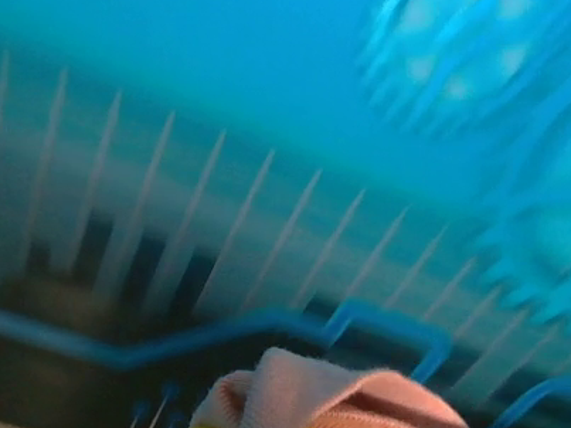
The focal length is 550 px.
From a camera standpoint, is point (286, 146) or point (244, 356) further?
point (244, 356)

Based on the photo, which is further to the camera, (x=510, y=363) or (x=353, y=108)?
(x=510, y=363)

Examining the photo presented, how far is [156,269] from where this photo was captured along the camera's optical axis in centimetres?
44.7

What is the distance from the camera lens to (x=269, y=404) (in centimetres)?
7.3

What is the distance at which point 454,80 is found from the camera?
0.379 metres

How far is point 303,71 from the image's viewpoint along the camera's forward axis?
37.0cm

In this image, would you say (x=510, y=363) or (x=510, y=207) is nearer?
(x=510, y=207)

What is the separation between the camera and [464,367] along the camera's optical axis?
0.520 meters

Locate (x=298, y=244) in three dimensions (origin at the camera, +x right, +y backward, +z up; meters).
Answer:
(0.010, -0.441, -0.025)

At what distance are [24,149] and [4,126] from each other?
2.0cm

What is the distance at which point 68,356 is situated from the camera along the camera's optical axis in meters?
0.493

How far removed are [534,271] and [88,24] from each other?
388mm

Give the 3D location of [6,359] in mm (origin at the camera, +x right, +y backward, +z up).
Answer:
(-263, -492, -136)

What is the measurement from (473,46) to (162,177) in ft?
0.750

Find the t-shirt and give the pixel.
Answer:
(357, 414)

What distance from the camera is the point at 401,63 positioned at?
1.219ft

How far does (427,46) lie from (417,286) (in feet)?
0.648

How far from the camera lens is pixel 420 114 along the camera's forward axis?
39.0 cm
